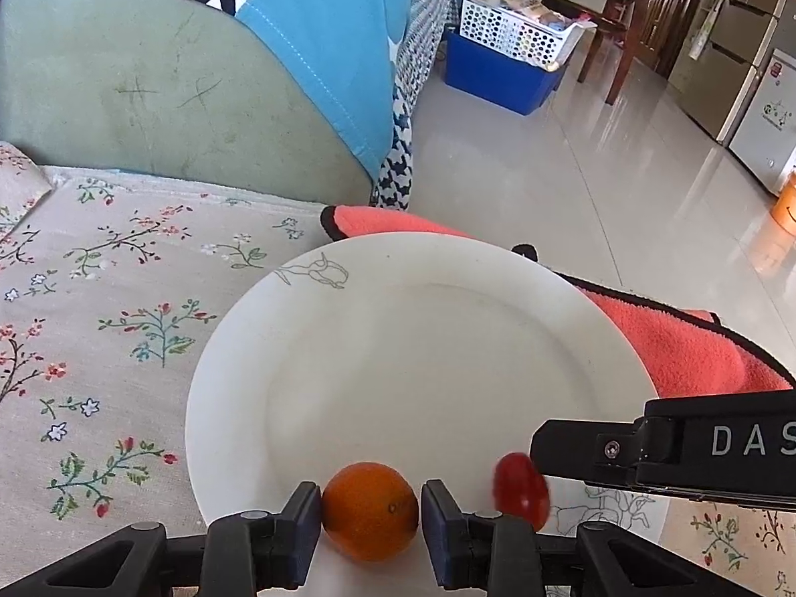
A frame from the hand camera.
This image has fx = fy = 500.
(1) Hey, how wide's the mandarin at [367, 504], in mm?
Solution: 30 millimeters
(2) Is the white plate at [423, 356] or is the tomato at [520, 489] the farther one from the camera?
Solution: The white plate
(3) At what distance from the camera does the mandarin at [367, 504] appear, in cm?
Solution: 13.9 centimeters
